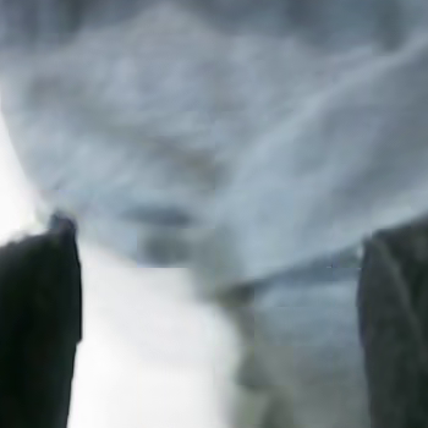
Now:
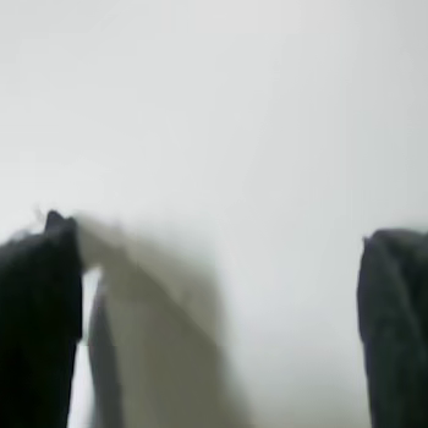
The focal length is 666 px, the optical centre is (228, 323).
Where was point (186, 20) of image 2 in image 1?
out of view
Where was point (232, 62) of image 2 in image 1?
out of view
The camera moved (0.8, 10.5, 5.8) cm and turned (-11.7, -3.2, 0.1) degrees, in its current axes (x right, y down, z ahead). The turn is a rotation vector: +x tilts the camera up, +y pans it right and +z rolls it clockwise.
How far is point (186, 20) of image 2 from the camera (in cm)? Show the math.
Match in image 1: out of view, so can't triangulate
Depth by eye ≈ 12.4 cm
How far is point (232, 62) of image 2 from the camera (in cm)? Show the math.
Match in image 1: out of view, so can't triangulate
Depth by eye ≈ 12.4 cm
